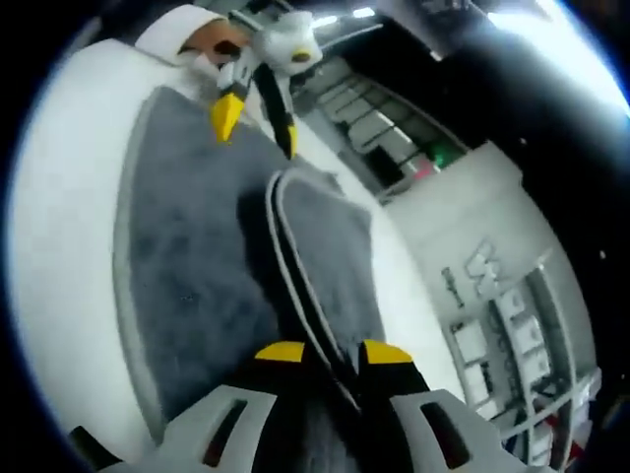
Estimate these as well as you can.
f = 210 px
In camera coordinates, the towel located at (187, 266) has a depth of 8 centimetres.
The image puts the spot at (284, 238) at a depth of 12 centimetres.
The spot at (430, 356) sits 37 centimetres from the camera.
Between the spot at (423, 249) and the spot at (269, 357), the lens is nearest to the spot at (269, 357).
The camera sees the spot at (487, 218) at a depth of 208 centimetres.
In camera coordinates, the spot at (407, 198) has a depth of 259 centimetres.
As far as I can tell, the spot at (485, 261) is 200 centimetres from the camera.
The vector from the spot at (423, 249) to the towel located at (187, 266) has a length of 273 centimetres.
